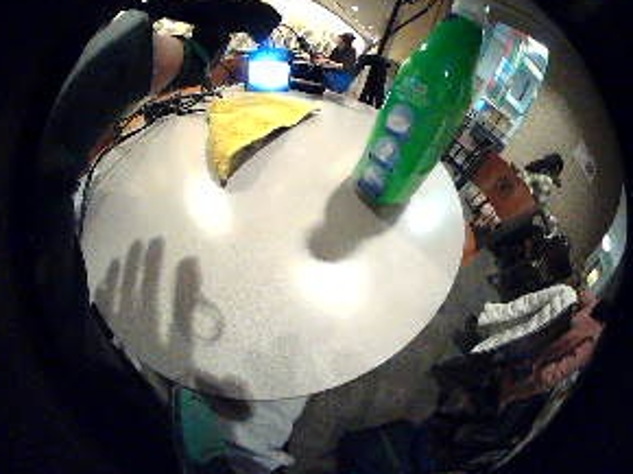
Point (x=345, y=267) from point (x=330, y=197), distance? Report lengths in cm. 7.9 centimetres
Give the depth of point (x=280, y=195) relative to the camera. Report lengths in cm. 16.4 centimetres
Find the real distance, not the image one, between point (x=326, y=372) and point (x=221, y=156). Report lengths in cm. 21.9 centimetres
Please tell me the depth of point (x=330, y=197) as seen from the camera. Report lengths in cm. 17.6 centimetres
